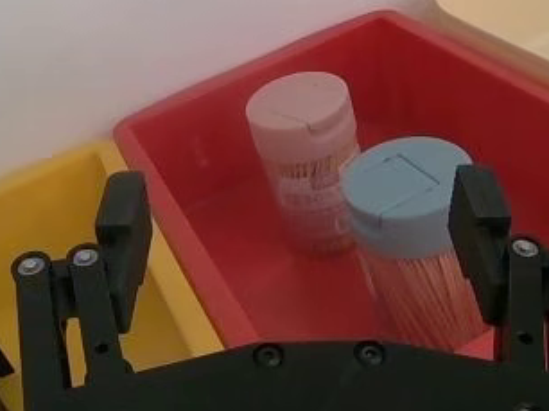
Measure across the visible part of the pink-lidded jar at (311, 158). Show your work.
Actual size: about 9.4 cm
Edge pixels: (291, 76), (334, 251)
Size in the image = sqrt((334 - 291)^2 + (251 - 76)^2) = 180 px
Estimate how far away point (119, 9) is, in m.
0.373
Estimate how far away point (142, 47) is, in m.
0.387
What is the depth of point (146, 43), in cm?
38.7
